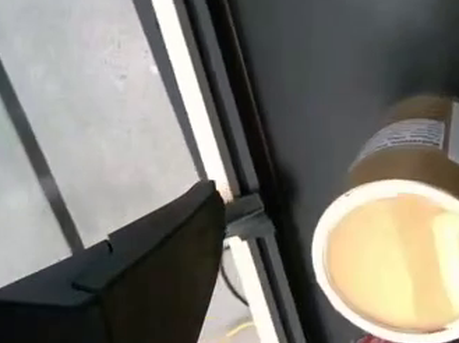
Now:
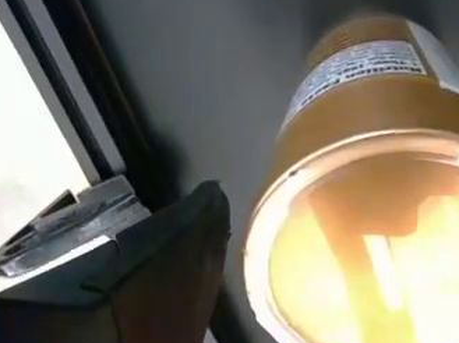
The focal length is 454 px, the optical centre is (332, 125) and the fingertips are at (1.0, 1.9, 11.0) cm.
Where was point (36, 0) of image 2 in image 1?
[217, 53]
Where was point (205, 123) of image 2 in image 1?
[318, 162]
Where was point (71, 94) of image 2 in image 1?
[231, 129]
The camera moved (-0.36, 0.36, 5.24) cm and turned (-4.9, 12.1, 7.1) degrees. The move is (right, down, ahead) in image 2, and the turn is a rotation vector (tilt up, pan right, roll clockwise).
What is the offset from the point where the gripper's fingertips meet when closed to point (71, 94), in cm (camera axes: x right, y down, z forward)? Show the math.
In image 1: (231, 129)
Lens distortion: small
With the camera's turn undone = (231, 129) rotated by (4.9, -12.1, -7.1) degrees = (123, 109)
Parallax in x = 123 - 71 = 52 px
Pixels from centre = 123 - 332 = -209 px
Depth = (focal length × move right - pixels from centre × move ahead) / parallax = (454 × (-0.36) - (-209) × 5.24) / 52 = (-163.44 - (-1095.16)) / 52 = 931.72 / 52 = 17.9 cm
Right of the camera = (x - centre x) × depth / focal length = (71 - 332) × 17.9 / 454 = -10.3 cm
Down from the camera = (y - centre y) × depth / focal length = (94 - 125) × 17.9 / 454 = -1.2 cm
From the fingertips = (right, down, depth) - fingertips = (-10.3, -1.2, 17.9) - (1.0, 1.9, 11.0) = (-11.3, -3.1, 6.9) cm
Between the fingers? no
